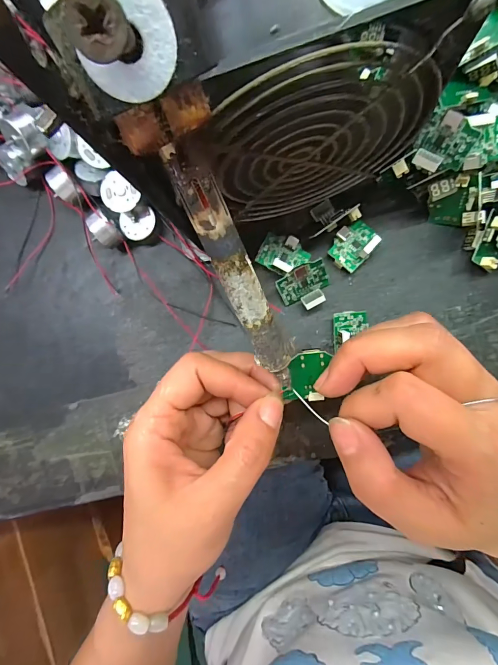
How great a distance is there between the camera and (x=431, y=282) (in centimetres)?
22.0

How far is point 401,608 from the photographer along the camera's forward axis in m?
0.23

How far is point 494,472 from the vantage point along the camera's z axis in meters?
0.12

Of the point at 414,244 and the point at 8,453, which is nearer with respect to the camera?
the point at 414,244

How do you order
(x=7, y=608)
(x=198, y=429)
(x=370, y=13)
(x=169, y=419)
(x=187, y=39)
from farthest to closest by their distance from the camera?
(x=7, y=608), (x=198, y=429), (x=169, y=419), (x=370, y=13), (x=187, y=39)

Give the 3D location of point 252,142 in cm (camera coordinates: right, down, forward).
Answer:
(0.1, -7.3, 13.7)

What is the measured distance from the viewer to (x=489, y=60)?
0.542 feet

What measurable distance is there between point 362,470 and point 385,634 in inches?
6.25

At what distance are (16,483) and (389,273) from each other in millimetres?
286

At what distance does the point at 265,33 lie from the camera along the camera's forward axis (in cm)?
10.2

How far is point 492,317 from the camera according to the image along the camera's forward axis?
215mm

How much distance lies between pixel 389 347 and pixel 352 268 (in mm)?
91

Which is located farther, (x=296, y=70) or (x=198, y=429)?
(x=198, y=429)

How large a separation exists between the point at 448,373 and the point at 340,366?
39 mm

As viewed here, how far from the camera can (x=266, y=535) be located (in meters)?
0.31

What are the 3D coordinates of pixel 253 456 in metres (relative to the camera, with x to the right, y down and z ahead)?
(0.002, 0.050, 0.144)

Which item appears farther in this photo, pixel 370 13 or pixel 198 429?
pixel 198 429

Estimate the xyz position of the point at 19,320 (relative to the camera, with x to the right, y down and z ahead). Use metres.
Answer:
(-0.158, -0.008, 0.244)

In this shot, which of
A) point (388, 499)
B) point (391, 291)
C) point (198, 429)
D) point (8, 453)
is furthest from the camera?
point (8, 453)

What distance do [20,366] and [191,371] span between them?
0.516ft

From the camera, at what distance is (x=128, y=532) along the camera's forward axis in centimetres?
15.9

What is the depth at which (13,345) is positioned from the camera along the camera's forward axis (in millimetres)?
245

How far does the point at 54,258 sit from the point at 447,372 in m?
0.24
